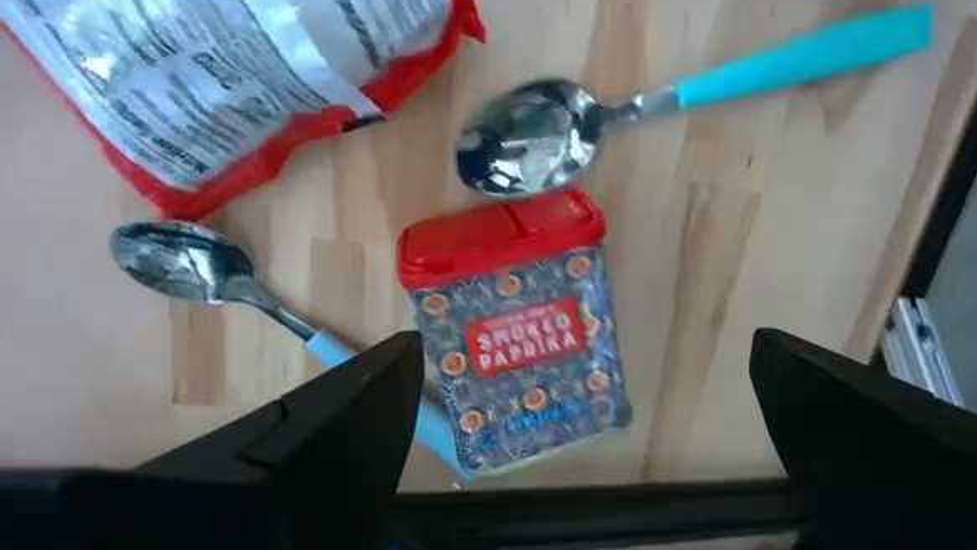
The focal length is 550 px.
For a person standing where the camera is and facing the same way, which hand, right or left, is farther from the blue-handled spoon at (x=671, y=93)?
Answer:
left
Splitting the photo down the middle, which half would be safe to throw away if the blue-handled spoon at (x=671, y=93) is needed, left or right?
Answer:
left
